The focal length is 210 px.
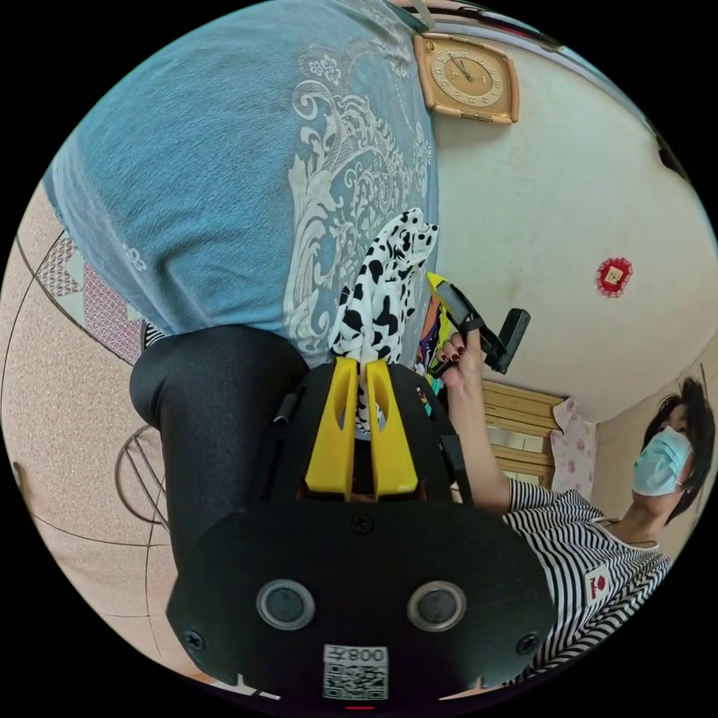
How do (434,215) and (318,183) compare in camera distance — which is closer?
(318,183)

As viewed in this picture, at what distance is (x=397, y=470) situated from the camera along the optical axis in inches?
2.67

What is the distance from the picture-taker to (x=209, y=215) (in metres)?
0.085

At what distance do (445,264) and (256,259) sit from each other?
59.66 inches

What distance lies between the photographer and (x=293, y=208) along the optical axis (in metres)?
0.137

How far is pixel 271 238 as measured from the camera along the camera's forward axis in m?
0.125

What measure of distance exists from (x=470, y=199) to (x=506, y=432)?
2399mm

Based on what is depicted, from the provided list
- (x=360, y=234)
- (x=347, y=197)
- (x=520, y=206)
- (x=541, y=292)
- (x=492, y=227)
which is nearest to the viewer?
(x=347, y=197)

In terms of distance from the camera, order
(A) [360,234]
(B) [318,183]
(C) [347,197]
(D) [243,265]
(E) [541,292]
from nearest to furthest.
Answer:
1. (D) [243,265]
2. (B) [318,183]
3. (C) [347,197]
4. (A) [360,234]
5. (E) [541,292]

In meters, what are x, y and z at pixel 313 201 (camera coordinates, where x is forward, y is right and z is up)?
(0.160, -0.044, 0.154)

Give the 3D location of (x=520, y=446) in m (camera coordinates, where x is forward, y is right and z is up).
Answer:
(1.961, 1.906, -0.949)

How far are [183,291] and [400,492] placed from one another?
0.196m

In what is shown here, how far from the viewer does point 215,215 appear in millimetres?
87

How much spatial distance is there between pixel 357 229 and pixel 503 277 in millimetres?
1456

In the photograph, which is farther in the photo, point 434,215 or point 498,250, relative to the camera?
point 498,250

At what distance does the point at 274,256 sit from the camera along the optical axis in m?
0.135

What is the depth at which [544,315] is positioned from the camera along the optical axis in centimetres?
127.4

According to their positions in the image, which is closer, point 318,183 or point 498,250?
point 318,183

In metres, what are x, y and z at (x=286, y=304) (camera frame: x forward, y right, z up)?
(0.167, -0.062, 0.052)

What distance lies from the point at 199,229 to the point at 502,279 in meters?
1.676

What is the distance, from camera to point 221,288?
0.131 m

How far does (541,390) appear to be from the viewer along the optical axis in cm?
212.7

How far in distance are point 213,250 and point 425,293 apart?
3.807 ft
